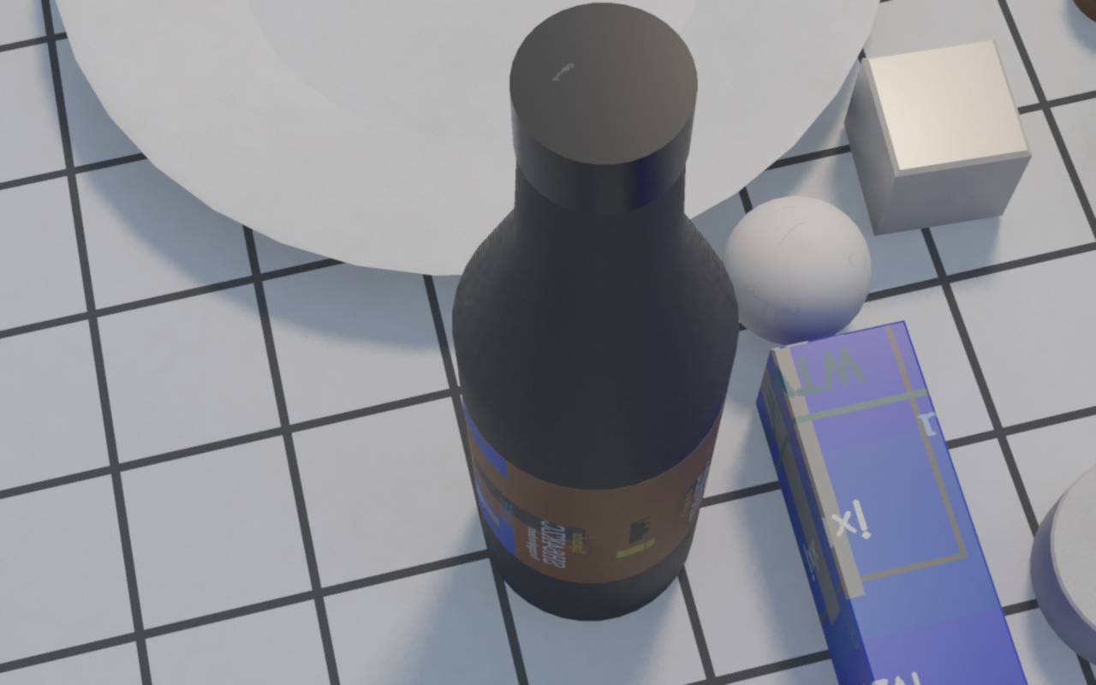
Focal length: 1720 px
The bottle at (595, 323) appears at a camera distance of thirty-two centimetres.
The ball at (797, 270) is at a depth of forty-seven centimetres.
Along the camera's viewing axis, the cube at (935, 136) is forty-nine centimetres out.
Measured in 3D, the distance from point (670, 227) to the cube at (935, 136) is twenty-one centimetres.
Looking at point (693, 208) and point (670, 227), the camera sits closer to point (670, 227).
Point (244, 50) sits fifty-four centimetres from the camera.
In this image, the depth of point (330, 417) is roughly fifty centimetres.
